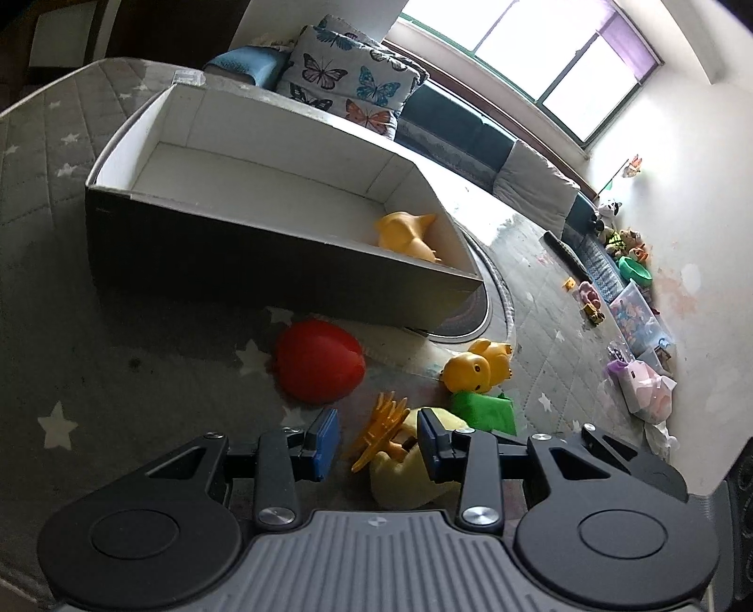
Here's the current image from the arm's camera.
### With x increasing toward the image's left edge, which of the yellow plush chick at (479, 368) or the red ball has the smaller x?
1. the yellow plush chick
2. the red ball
1

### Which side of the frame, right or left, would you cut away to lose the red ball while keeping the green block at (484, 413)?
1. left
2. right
1

